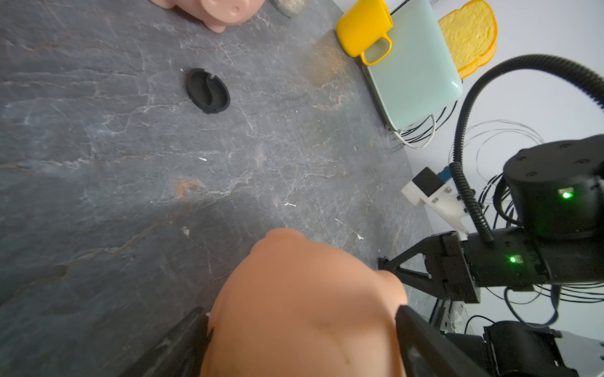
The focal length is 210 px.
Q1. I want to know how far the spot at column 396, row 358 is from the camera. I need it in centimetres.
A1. 8.3 centimetres

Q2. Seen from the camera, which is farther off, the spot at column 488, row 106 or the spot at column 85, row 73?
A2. the spot at column 488, row 106

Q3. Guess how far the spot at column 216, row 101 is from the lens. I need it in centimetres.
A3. 18.2 centimetres

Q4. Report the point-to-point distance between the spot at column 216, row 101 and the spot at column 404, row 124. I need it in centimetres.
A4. 48.3 centimetres

